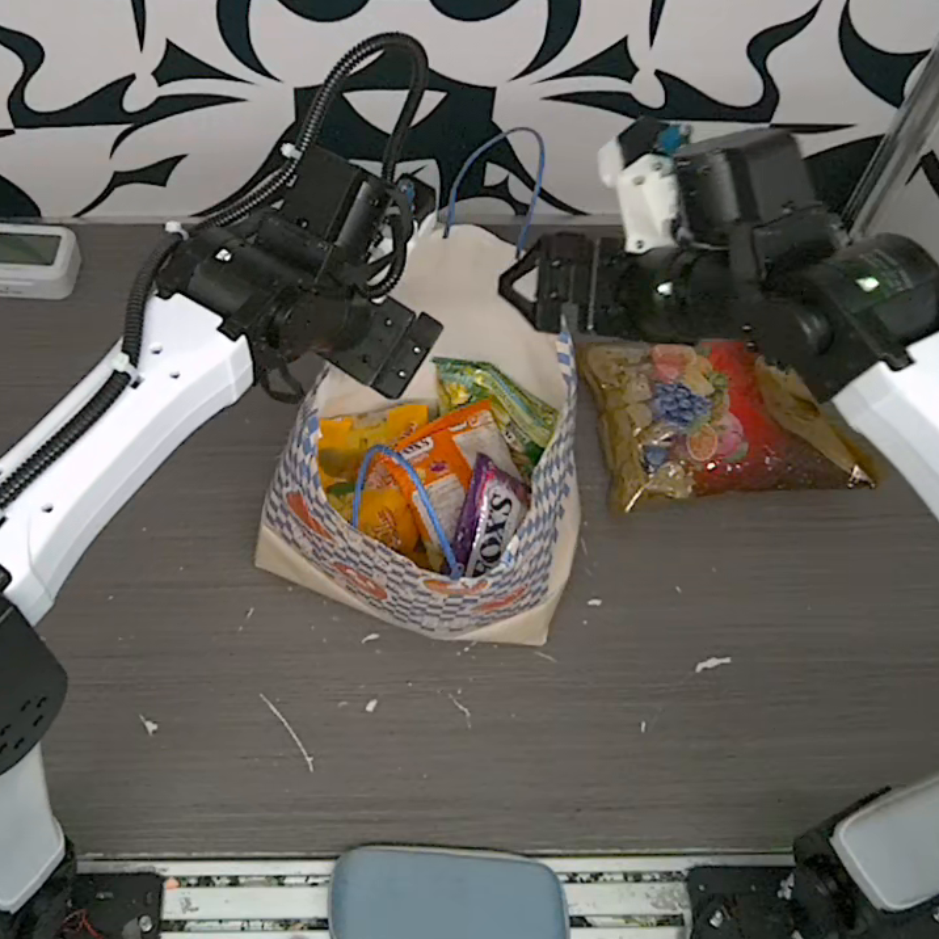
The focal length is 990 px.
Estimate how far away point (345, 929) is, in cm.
72.5
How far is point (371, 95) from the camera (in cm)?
114.1
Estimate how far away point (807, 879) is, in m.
0.67
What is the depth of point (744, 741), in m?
0.84
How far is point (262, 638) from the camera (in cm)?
90.6
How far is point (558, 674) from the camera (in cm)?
88.5
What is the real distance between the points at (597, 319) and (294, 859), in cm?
50.3
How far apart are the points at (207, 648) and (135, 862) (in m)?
0.18
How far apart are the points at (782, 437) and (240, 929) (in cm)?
66.0
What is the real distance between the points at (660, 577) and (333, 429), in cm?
34.3
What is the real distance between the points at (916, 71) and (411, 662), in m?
0.86
